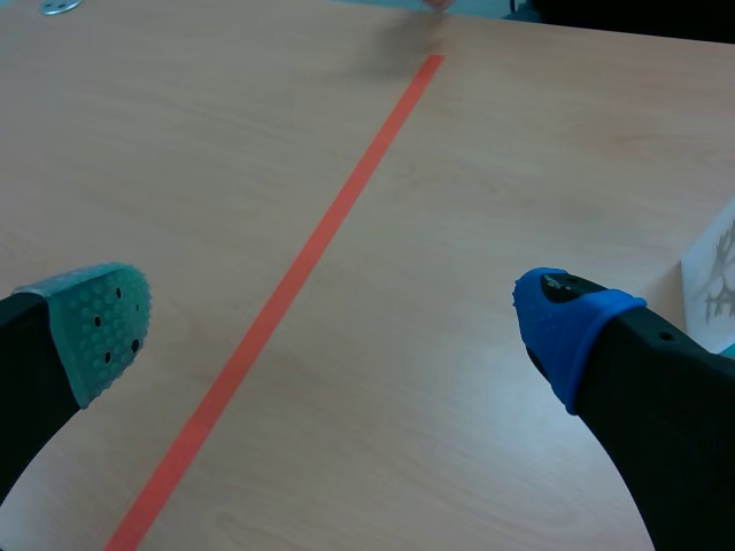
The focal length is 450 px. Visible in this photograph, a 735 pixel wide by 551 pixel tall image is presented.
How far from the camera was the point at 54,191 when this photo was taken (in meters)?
0.490

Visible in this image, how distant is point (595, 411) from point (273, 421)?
0.274 meters

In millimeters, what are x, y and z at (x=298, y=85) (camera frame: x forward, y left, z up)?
(543, 93, 228)

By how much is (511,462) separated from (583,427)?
55mm

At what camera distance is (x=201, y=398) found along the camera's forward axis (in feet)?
1.110

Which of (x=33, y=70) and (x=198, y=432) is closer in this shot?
(x=198, y=432)

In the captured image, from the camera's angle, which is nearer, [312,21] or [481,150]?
[481,150]

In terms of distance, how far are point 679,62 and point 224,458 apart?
1.968 ft

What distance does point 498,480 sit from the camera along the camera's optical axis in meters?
0.288

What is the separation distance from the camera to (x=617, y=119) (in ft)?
1.487

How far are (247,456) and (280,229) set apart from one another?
0.662ft

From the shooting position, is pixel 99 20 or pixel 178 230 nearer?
pixel 178 230

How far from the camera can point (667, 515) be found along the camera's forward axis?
0.070m

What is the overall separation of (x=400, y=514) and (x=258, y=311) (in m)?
0.189

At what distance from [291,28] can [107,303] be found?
0.631 meters

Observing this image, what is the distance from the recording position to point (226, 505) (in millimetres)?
296

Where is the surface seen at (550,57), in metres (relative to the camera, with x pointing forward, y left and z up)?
(0.519, -0.205, 0.252)

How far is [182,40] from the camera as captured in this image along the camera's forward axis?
636 millimetres

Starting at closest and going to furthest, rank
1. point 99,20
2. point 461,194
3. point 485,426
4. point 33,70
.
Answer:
1. point 485,426
2. point 461,194
3. point 33,70
4. point 99,20

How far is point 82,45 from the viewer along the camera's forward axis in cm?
66.6

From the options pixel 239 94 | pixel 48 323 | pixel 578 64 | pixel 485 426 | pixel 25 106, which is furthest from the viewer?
pixel 25 106

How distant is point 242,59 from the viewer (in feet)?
1.935

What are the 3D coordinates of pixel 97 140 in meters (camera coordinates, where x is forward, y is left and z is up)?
(0.532, 0.333, 0.159)
